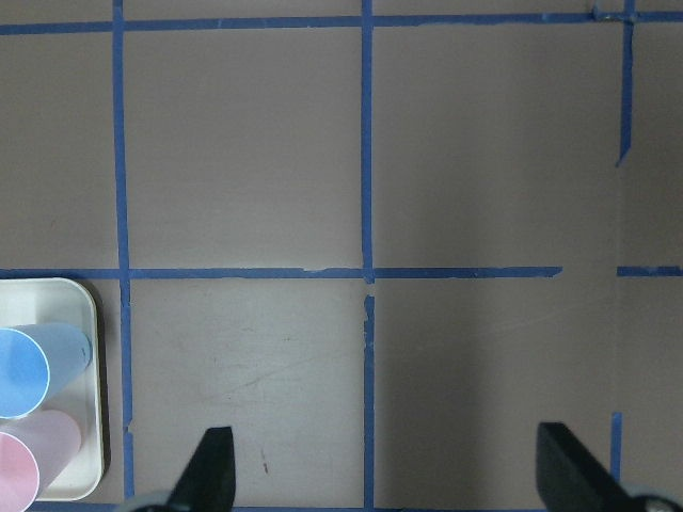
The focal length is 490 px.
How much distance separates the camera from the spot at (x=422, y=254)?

About 0.478 m from the camera.

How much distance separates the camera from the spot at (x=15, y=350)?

About 0.451 m from the camera.

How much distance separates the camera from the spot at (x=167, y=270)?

About 0.486 m from the camera.

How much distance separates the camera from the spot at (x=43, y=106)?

About 0.480 m from the camera.

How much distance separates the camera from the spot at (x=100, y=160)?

About 0.481 m from the camera.

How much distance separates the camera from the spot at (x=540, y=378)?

About 0.481 m from the camera.

